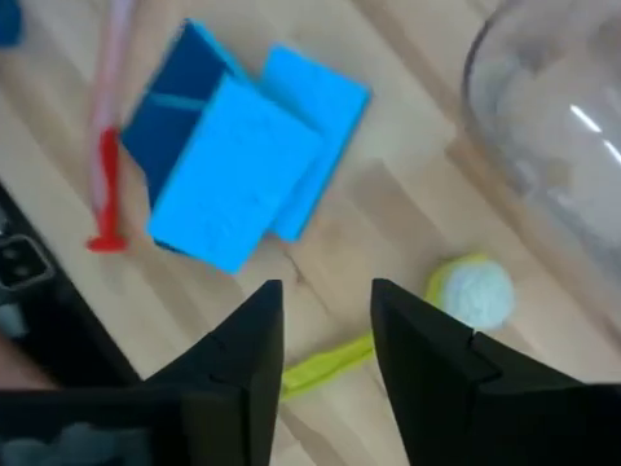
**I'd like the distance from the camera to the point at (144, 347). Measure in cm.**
Roughly 35.2 cm.

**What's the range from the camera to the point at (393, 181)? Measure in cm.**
Roughly 25.1 cm.

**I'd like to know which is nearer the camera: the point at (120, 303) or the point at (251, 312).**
The point at (251, 312).

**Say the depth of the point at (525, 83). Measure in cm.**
Roughly 21.9 cm.

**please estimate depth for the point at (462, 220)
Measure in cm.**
Roughly 24.4 cm.

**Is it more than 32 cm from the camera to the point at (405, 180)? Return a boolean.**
False

